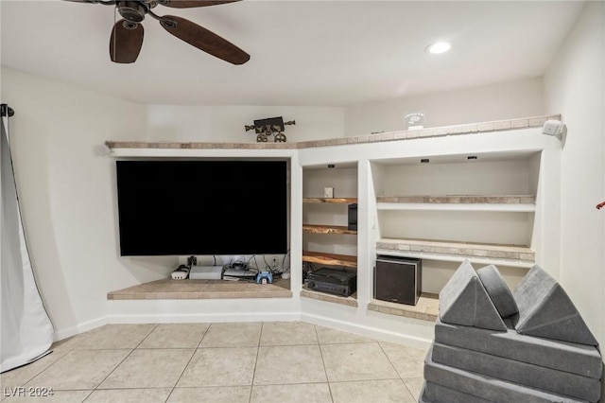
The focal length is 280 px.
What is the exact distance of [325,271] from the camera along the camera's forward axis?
300cm

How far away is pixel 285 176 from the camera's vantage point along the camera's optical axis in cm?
300

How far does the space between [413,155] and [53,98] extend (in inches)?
130

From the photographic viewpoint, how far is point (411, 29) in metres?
1.80

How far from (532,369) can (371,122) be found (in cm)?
252

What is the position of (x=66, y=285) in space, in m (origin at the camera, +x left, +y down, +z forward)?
(2.25, 0.80, 2.66)

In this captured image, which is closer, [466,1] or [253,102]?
[466,1]

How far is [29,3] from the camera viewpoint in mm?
1548

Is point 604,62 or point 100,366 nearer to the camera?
point 604,62

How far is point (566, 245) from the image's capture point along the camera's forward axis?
1854 millimetres

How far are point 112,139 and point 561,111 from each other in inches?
158

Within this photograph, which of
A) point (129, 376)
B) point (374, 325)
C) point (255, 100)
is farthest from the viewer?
point (255, 100)

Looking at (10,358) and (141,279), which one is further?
(141,279)

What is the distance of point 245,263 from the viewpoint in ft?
11.3

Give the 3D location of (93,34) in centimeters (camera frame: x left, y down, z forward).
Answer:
(139, -111, 185)

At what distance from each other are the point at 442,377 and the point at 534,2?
2087 millimetres

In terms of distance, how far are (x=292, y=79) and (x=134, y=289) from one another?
276cm

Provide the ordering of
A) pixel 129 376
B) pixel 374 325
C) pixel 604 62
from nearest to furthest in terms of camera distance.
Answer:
pixel 604 62
pixel 129 376
pixel 374 325

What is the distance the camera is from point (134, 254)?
299 cm

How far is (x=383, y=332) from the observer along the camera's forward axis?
2564 mm

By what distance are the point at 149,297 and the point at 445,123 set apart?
3.54 m

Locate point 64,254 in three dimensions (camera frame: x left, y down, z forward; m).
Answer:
(2.26, 0.50, 2.65)

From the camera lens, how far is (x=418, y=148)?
7.89 ft
